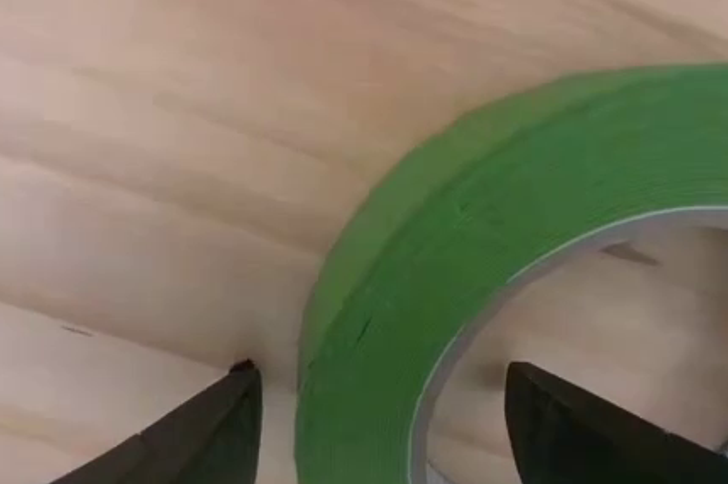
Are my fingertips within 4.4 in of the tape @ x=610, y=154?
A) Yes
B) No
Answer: A
